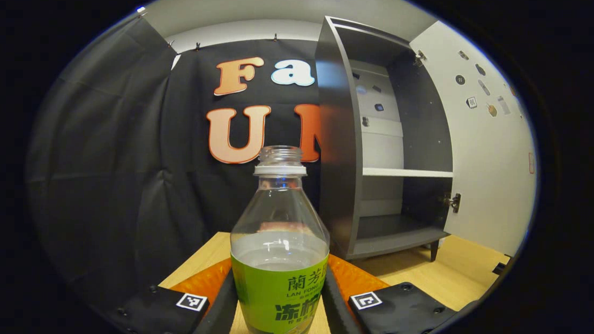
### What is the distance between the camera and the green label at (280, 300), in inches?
approximately 2.8 inches

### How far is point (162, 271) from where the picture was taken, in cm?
approximately 47.0 centimetres

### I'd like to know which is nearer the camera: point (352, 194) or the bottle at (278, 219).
the bottle at (278, 219)

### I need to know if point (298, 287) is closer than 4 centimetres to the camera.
no

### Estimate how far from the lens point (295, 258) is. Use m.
approximately 0.081 metres

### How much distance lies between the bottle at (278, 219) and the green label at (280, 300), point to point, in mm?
approximately 59 millimetres

